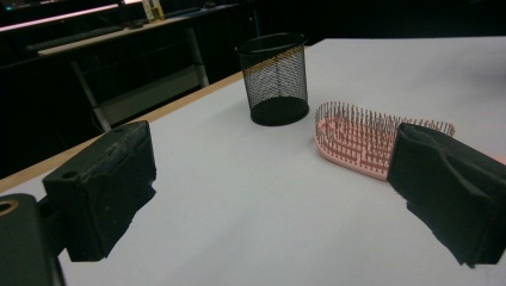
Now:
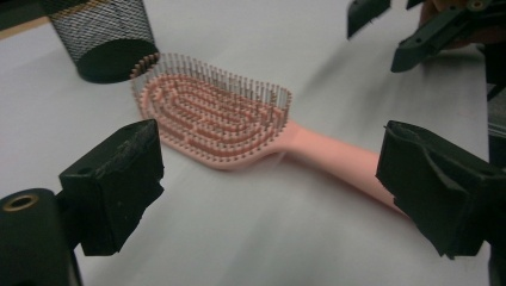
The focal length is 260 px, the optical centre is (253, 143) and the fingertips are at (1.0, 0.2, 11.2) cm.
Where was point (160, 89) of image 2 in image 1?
[328, 127]
